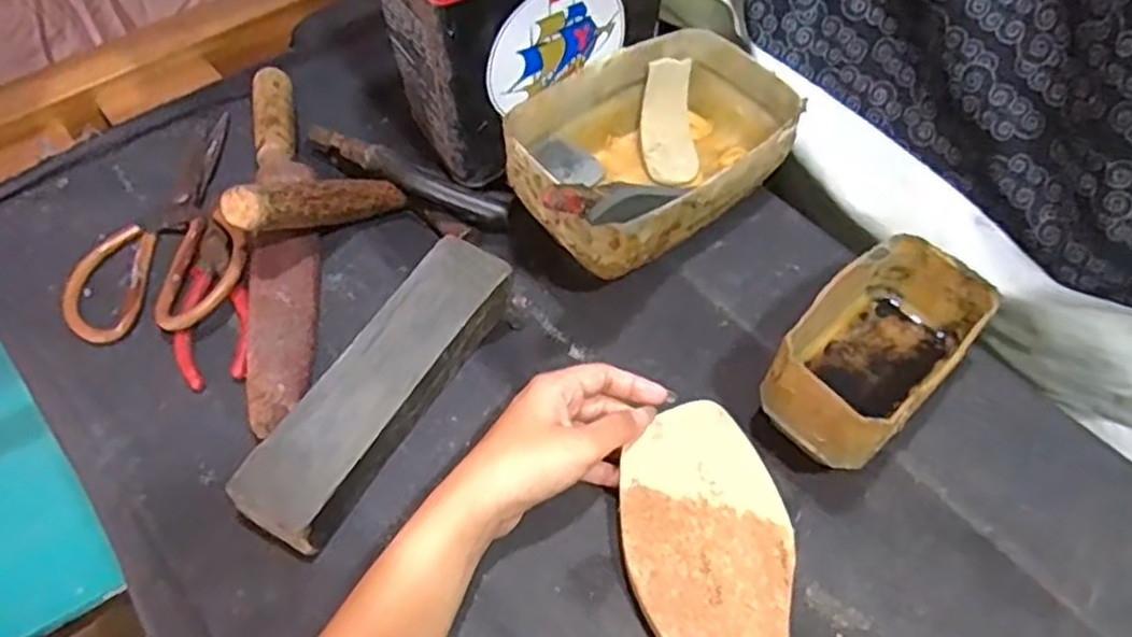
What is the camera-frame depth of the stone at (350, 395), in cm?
43.8
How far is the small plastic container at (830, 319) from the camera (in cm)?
43.5
